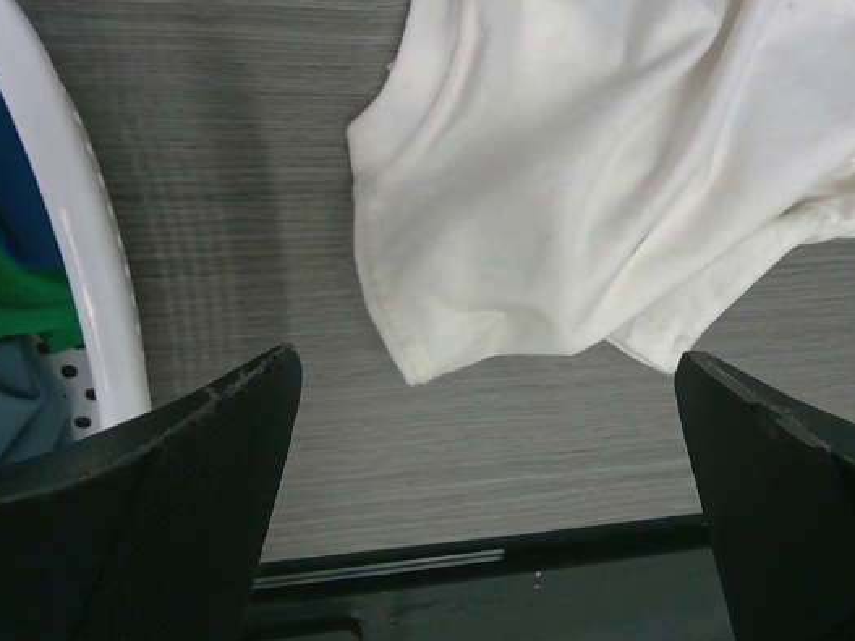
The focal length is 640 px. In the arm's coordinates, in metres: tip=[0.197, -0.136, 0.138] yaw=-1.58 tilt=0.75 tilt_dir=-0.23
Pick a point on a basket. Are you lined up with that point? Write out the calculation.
Basket: at (91, 253)
Where the gripper would land, going straight down: (442, 296)
Gap right in the picture ≈ -0.097 m
Gap up in the picture ≈ 0.024 m
Picture right, in the arm's axes = (cos(yaw), sin(yaw)) = (cos(-1.58), sin(-1.58)) = (-0.009, -1.000)
Picture up, in the arm's axes = (-sin(yaw), cos(yaw)) = (1.000, -0.009)
Move = gap right × picture right + gap up × picture up = -0.097 × (-0.009, -1.000) + 0.024 × (1.000, -0.009) = (0.025, 0.097) m
New position = tip + move = (0.197, -0.136) + (0.025, 0.097) = (0.222, -0.039) m
Length of the move = √(0.025² + 0.097²) = 0.100 m
Lined up (within 0.02 m)? 0.100 ≥ 0.02, so no
